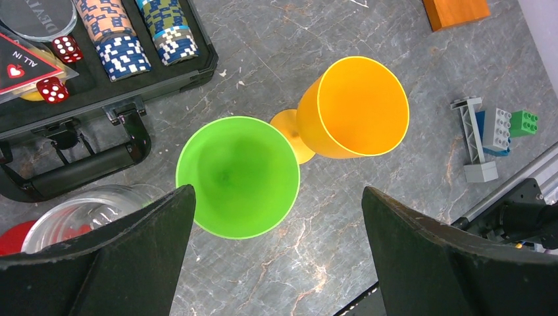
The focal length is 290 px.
Facing the camera, which way do I nudge the green cup located at 235,210 so it gets nearer the orange cup located at 351,115, my right or left?

left

If the arm swaps the places of the green cup located at 235,210 and the orange cup located at 351,115, which way does the orange cup located at 351,115 travel in the image, left or right?

left

Swinging the camera to the left, is the black case located at 101,97 lost from view later or earlier than the middle of the current shot?

later

